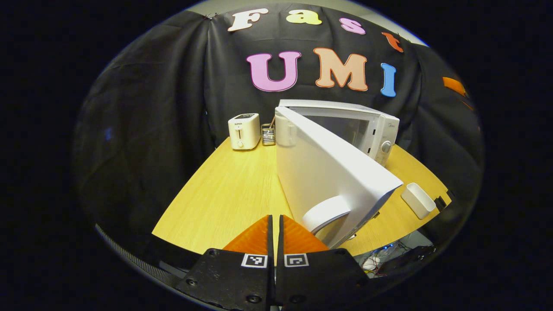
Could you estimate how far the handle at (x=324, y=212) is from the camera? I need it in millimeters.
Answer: 107
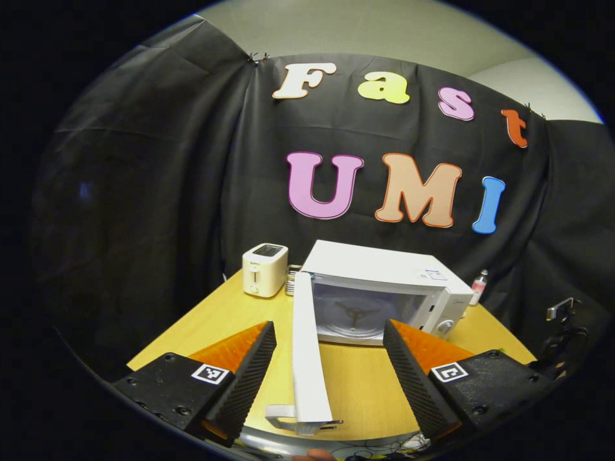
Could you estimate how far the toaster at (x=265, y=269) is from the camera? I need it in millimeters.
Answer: 619
